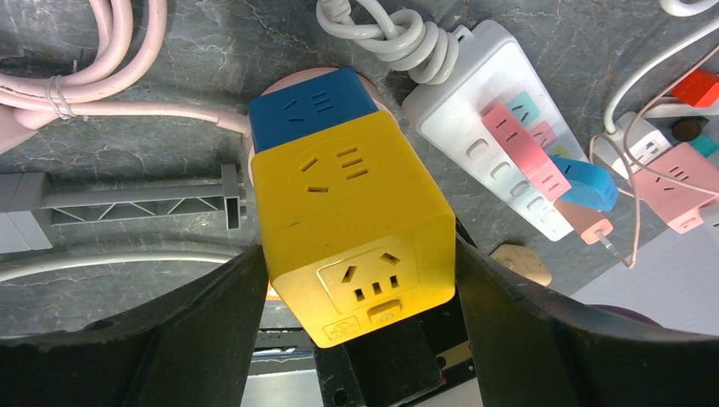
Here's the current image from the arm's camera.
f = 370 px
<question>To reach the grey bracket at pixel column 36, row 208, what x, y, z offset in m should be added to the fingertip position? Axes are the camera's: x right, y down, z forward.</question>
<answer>(-0.177, -0.017, 0.048)</answer>
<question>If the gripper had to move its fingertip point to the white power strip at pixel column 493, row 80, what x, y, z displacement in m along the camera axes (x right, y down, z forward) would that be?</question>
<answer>(0.081, -0.096, 0.076)</answer>
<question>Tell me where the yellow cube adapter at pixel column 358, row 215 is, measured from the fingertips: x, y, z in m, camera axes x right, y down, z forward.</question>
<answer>(0.000, -0.015, -0.033)</answer>
